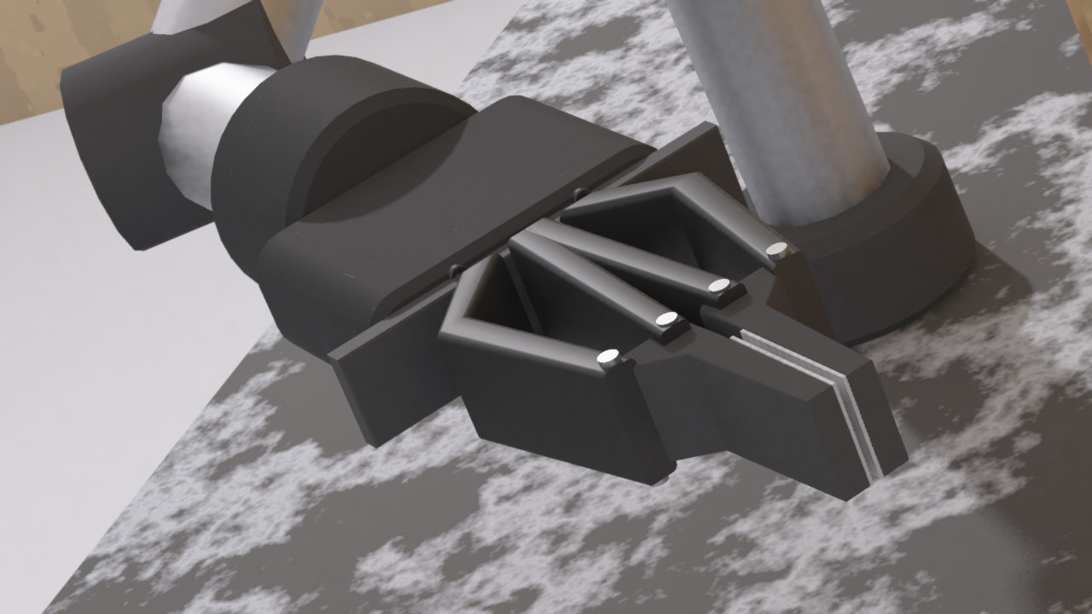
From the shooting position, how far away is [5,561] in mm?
3041

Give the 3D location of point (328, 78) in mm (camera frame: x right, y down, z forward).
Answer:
(-52, -54, 917)

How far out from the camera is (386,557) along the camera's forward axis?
108.0 cm

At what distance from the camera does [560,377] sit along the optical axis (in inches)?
31.03

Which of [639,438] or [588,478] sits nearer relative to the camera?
[639,438]

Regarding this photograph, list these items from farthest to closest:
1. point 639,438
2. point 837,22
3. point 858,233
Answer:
point 837,22, point 858,233, point 639,438

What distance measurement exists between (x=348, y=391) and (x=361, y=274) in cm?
3.2

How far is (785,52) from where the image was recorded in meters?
1.05

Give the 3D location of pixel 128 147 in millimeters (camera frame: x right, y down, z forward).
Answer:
(-106, -41, 983)

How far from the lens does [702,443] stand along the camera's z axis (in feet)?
2.57

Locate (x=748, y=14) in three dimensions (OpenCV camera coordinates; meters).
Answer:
(0.055, -0.079, 1.042)

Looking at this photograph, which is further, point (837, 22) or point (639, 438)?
point (837, 22)

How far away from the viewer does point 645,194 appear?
84.1 cm

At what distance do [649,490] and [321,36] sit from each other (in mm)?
2772

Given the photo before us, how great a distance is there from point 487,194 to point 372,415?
2.45 inches

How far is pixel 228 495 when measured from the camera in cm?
115.6

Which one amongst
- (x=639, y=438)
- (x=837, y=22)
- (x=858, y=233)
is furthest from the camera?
(x=837, y=22)

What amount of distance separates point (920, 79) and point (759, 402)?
0.47m

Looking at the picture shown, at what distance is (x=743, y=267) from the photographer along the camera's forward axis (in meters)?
0.81

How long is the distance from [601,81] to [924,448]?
339mm

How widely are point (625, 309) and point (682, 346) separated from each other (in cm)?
2.1

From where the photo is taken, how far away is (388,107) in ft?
2.95
